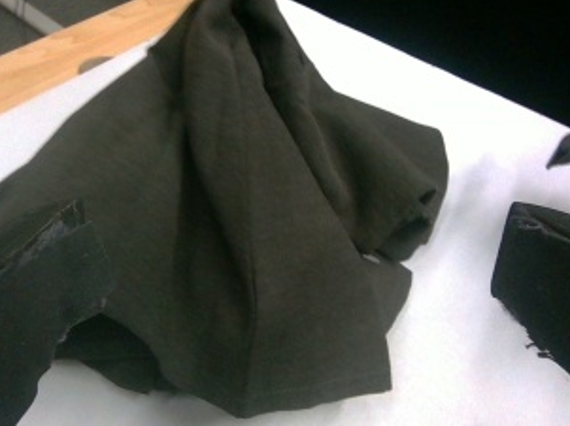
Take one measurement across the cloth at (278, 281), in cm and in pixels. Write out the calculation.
True span: about 21.7 cm
Endpoints: (80, 110), (390, 377)
Span in pixels = sqrt((390 - 80)^2 + (377 - 110)^2) = 409 px
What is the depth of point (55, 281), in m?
0.07
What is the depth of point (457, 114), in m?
0.42
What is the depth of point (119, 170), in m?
0.20
